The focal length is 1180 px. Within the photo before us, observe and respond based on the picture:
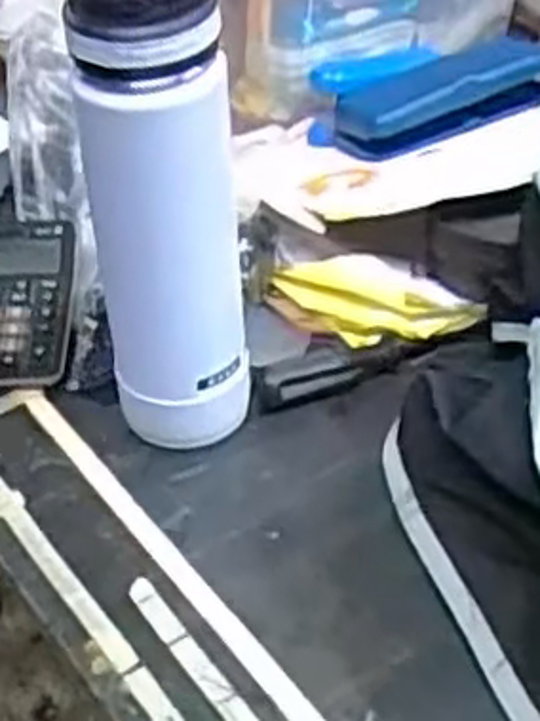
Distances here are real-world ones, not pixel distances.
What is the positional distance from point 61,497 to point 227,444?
98 mm

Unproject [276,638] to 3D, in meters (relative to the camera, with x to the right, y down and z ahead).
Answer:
(0.003, 0.137, 0.573)

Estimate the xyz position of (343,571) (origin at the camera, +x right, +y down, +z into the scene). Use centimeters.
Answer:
(3.7, 10.8, 59.9)

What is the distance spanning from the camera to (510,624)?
21.94 inches

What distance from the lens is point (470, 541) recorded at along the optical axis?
1.950ft

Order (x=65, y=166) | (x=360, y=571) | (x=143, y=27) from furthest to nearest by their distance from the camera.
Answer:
(x=65, y=166), (x=360, y=571), (x=143, y=27)

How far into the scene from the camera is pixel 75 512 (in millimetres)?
649

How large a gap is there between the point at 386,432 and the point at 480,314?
11.4 centimetres

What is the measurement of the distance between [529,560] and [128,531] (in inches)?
8.37

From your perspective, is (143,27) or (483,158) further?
(483,158)

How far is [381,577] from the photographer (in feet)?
1.941

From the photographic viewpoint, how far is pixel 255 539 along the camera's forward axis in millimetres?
623

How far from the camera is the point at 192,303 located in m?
0.635

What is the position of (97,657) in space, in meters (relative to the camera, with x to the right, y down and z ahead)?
(-0.084, 0.145, 0.562)

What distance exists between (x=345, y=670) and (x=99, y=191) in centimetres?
26.3

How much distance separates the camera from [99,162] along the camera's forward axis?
0.580 metres

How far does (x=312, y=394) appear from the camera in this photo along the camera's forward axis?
0.687 m

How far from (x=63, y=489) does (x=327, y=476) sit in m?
0.151

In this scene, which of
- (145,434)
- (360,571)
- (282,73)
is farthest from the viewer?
(282,73)

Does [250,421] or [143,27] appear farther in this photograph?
[250,421]

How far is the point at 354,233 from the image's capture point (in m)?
0.755

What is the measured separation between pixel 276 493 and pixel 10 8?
0.490m

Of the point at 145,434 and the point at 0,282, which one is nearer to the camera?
the point at 145,434
